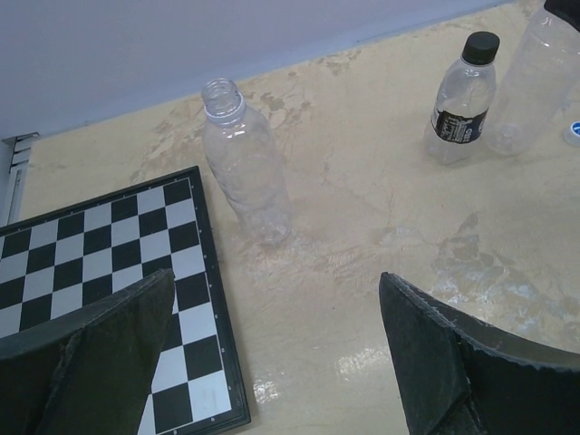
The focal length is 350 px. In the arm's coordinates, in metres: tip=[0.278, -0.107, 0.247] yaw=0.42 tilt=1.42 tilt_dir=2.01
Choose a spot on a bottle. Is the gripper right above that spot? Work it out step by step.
Bottle: at (468, 86)
Where the gripper would land: (320, 374)
Error right in the image ≈ 0.172 m
Error up in the image ≈ 0.247 m
Image right, in the arm's axes = (cos(yaw), sin(yaw)) = (cos(0.42), sin(0.42)) = (0.913, 0.408)
Image up, in the arm's axes = (-sin(yaw), cos(yaw)) = (-0.408, 0.913)
Move = error right × image right + error up × image up = 0.172 × (0.913, 0.408) + 0.247 × (-0.408, 0.913) = (0.056, 0.296) m
Goal = tip + move = (0.278, -0.107) + (0.056, 0.296) = (0.334, 0.189) m
Length of the move = √(0.056² + 0.296²) = 0.301 m
Lined up (within 0.02 m)? 0.301 ≥ 0.02, so no
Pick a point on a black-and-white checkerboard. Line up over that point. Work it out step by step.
Black-and-white checkerboard: at (69, 257)
Where the gripper would land: (320, 374)
Error right in the image ≈ -0.295 m
Error up in the image ≈ 0.134 m
Image right, in the arm's axes = (cos(yaw), sin(yaw)) = (cos(0.42), sin(0.42)) = (0.913, 0.408)
Image up, in the arm's axes = (-sin(yaw), cos(yaw)) = (-0.408, 0.913)
Move = error right × image right + error up × image up = -0.295 × (0.913, 0.408) + 0.134 × (-0.408, 0.913) = (-0.324, 0.002) m
Goal = tip + move = (0.278, -0.107) + (-0.324, 0.002) = (-0.046, -0.105) m
Length of the move = √((-0.324)² + 0.002²) = 0.324 m
Lined up before the move (within 0.02 m)? 0.324 ≥ 0.02, so no
